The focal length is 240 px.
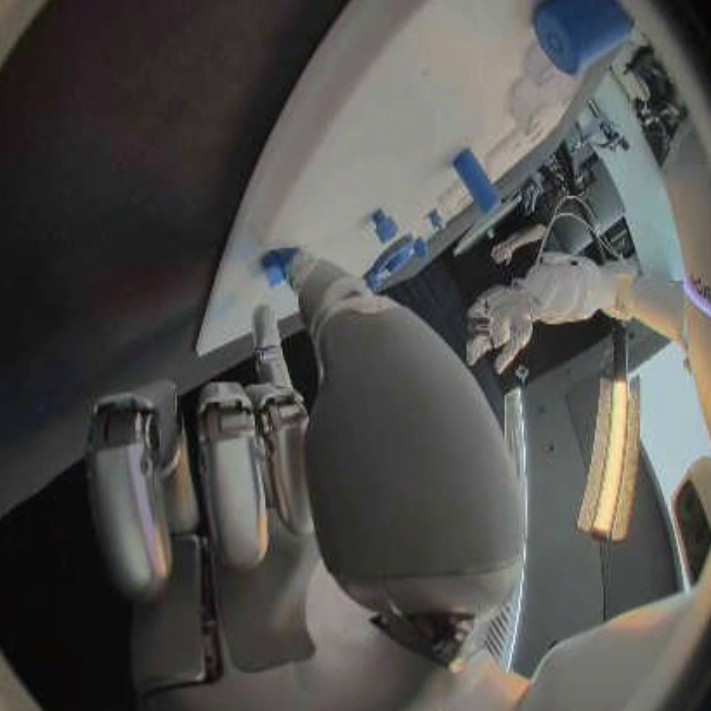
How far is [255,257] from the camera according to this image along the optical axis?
109 millimetres

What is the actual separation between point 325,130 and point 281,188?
2.2 centimetres

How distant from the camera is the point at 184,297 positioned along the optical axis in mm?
99

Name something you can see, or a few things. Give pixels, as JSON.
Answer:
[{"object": "palm", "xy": [396, 448]}]

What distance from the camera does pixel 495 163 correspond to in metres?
0.21

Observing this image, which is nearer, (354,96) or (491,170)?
(354,96)

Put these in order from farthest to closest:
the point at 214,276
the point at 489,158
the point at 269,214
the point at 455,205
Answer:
the point at 455,205 → the point at 489,158 → the point at 214,276 → the point at 269,214

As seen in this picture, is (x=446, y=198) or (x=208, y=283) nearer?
(x=208, y=283)

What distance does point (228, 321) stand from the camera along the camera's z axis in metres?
0.15

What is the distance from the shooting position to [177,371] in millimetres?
154

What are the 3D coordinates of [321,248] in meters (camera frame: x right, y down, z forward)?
(-0.019, -0.050, 0.129)

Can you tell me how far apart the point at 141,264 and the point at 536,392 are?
316.2cm

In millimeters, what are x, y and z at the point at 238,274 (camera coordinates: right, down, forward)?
(-61, -34, 110)

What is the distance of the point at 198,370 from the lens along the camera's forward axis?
0.603 ft

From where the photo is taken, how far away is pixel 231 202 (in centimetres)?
7.6

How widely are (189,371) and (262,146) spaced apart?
6.76 inches

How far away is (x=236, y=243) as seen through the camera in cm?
8.8

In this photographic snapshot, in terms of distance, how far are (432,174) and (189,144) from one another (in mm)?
140
